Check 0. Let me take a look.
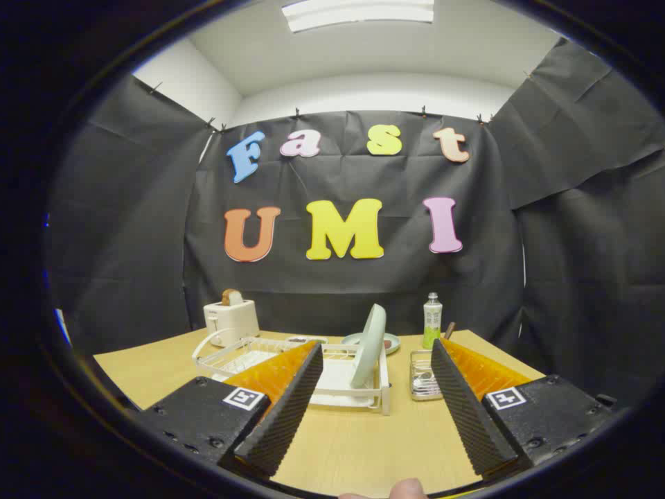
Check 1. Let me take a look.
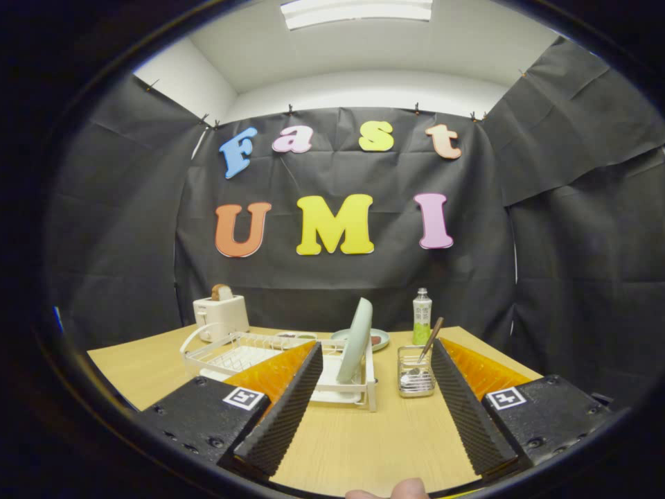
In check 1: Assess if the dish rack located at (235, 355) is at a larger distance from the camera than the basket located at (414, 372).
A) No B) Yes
B) Yes
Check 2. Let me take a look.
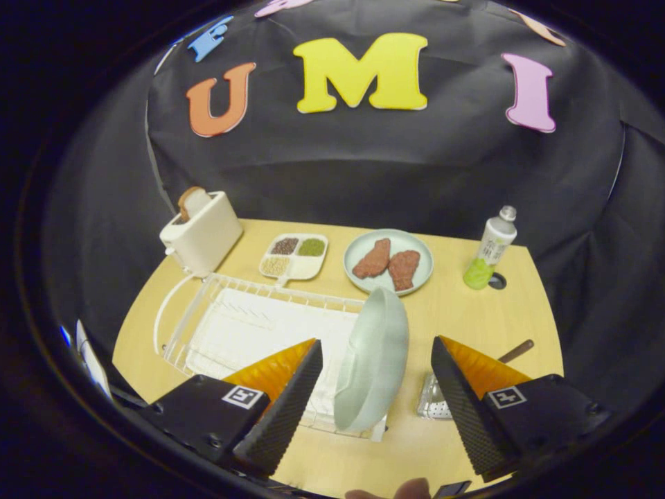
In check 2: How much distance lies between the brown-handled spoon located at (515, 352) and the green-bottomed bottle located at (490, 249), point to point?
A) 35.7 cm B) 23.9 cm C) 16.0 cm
B) 23.9 cm
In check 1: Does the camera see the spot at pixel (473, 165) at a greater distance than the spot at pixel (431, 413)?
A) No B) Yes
B) Yes
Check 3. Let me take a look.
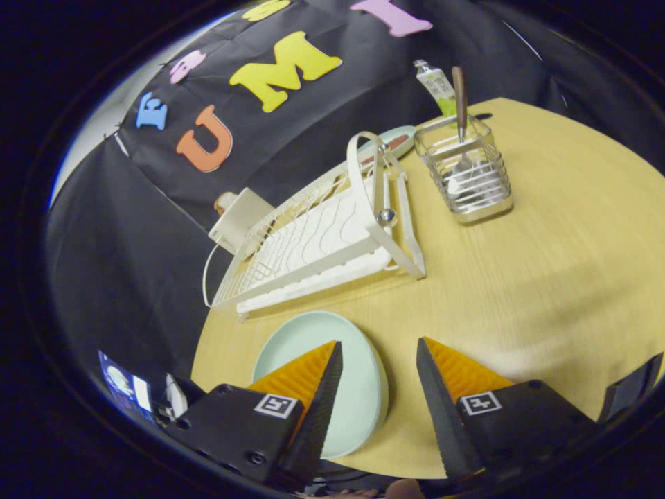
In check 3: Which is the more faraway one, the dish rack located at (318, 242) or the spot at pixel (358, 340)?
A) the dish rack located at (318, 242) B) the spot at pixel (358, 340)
A) the dish rack located at (318, 242)
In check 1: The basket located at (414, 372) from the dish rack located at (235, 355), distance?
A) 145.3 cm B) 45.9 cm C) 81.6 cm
B) 45.9 cm
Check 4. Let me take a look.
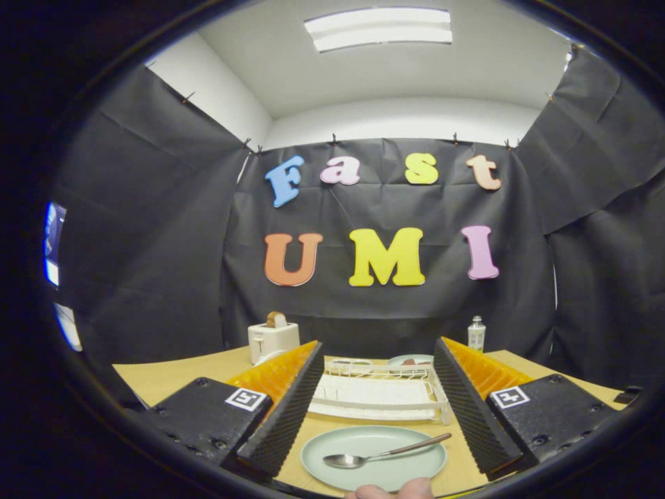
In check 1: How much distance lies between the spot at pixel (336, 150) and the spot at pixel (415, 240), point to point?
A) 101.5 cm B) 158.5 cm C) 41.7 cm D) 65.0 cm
D) 65.0 cm
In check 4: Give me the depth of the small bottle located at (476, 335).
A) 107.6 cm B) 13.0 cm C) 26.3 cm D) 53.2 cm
D) 53.2 cm
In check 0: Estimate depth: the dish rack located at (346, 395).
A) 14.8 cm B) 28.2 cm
B) 28.2 cm
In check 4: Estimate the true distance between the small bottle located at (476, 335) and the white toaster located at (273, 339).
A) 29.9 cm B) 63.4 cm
B) 63.4 cm
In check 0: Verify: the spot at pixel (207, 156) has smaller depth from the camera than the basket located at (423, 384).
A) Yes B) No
B) No
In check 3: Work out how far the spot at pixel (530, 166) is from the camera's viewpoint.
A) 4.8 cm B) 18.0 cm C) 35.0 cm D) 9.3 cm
B) 18.0 cm
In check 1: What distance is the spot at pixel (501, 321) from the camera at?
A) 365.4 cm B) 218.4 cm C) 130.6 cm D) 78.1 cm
D) 78.1 cm
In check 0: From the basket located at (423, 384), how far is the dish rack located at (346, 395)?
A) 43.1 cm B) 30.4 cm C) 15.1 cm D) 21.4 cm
C) 15.1 cm
